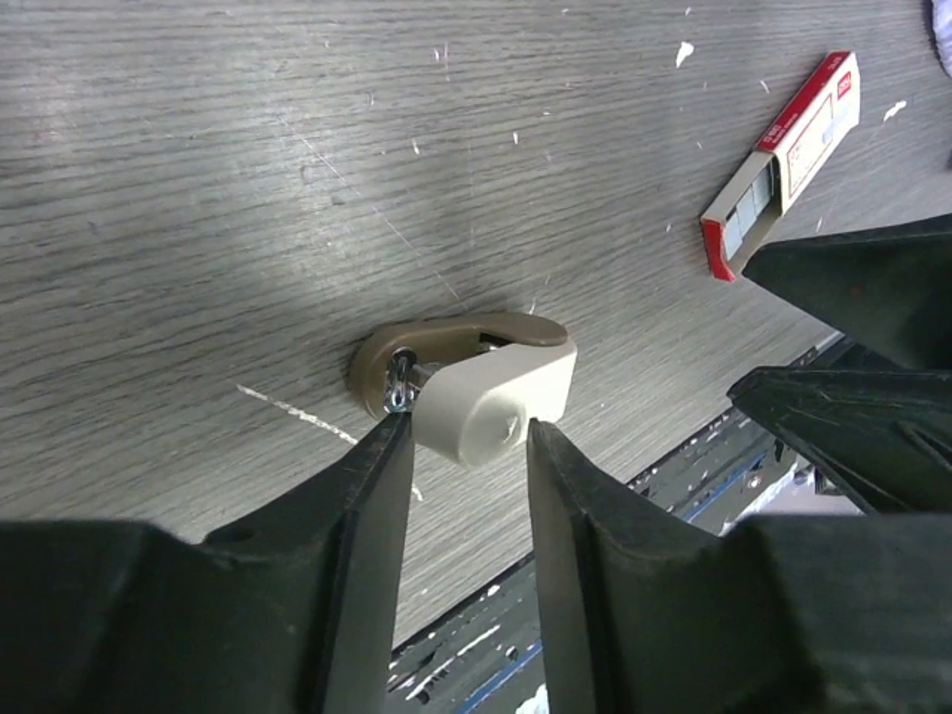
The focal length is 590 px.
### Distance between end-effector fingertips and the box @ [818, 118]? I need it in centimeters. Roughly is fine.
About 23cm straight-line.

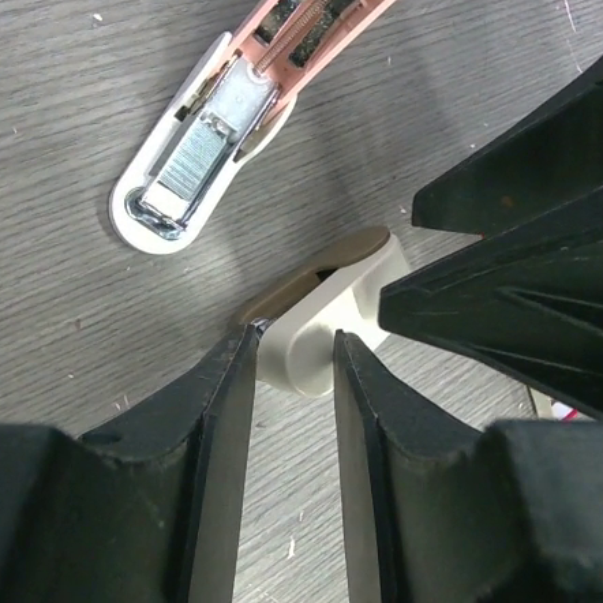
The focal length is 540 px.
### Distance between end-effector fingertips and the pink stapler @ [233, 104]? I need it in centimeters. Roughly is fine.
About 7cm straight-line.

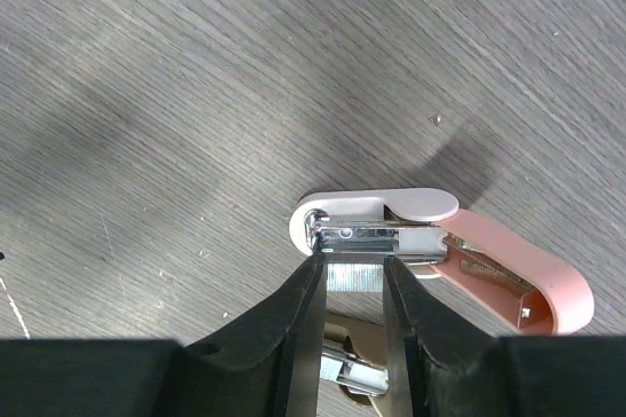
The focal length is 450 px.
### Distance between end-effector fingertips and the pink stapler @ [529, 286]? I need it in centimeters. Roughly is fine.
About 6cm straight-line.

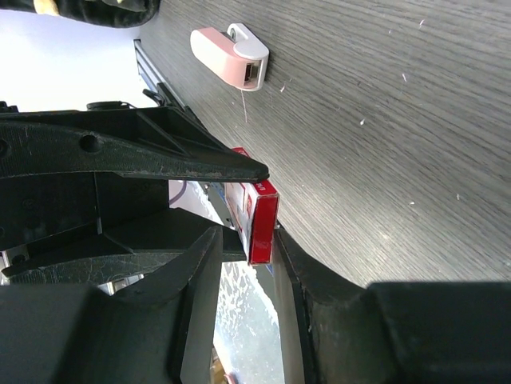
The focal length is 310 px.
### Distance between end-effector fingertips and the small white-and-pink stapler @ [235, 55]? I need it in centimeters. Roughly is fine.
About 14cm straight-line.

